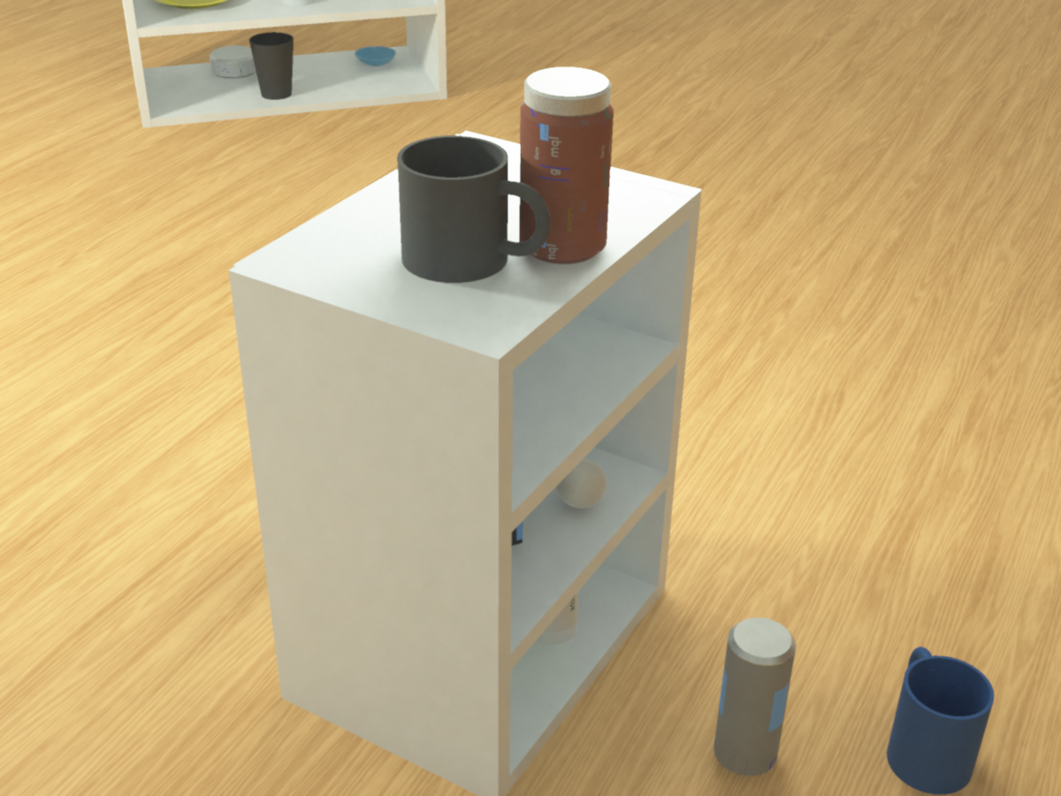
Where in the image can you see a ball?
(583, 485)

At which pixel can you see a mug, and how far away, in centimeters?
(461,210), 89.5 centimeters

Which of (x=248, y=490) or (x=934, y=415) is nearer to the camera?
(x=248, y=490)

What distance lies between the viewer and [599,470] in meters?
1.14

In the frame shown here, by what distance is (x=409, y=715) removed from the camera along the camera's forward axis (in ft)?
3.53

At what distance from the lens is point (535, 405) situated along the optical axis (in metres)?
1.04

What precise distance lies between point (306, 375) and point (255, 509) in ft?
1.57

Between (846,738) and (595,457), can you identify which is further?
(595,457)

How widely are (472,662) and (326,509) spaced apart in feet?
0.52

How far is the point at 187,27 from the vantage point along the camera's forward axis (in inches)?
85.83

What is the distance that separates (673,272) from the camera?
3.575 ft

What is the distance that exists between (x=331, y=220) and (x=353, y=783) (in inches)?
17.94

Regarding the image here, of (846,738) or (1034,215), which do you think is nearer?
(846,738)

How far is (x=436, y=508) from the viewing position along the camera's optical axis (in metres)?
0.94

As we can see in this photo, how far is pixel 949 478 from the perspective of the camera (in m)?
1.45

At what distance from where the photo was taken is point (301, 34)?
2.66 meters

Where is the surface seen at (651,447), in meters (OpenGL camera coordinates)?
(0.108, -0.044, -1.190)

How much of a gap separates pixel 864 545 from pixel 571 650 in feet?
1.14

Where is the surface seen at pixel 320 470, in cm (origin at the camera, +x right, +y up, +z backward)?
(-15.5, -5.4, -98.7)
